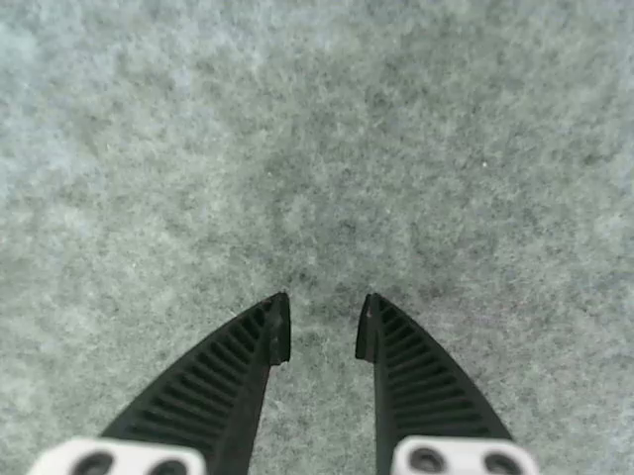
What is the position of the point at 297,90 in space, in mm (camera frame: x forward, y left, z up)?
(122, 8, 40)

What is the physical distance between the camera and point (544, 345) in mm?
135

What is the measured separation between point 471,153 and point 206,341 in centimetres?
8.6

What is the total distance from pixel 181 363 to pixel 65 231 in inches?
2.40

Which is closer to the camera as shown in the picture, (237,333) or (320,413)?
(237,333)

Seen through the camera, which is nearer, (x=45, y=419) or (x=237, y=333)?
(x=237, y=333)

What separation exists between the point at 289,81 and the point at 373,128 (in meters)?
0.026

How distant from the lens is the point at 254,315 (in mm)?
116

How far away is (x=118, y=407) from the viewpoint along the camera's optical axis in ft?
0.452

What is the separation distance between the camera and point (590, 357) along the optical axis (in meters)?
0.136

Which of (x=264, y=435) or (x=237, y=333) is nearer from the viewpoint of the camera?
(x=237, y=333)

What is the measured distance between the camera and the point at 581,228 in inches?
5.10

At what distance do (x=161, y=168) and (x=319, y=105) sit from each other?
0.156ft

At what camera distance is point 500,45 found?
0.121 metres

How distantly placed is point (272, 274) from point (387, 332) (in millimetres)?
38

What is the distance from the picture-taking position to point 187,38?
12.0 centimetres

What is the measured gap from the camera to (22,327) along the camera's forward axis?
0.436ft

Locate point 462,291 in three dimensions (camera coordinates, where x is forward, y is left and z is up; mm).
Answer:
(132, -40, -16)

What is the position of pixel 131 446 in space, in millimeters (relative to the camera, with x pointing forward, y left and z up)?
(73, 32, -34)

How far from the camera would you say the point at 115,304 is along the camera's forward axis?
0.433ft

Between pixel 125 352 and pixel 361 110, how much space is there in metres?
0.099
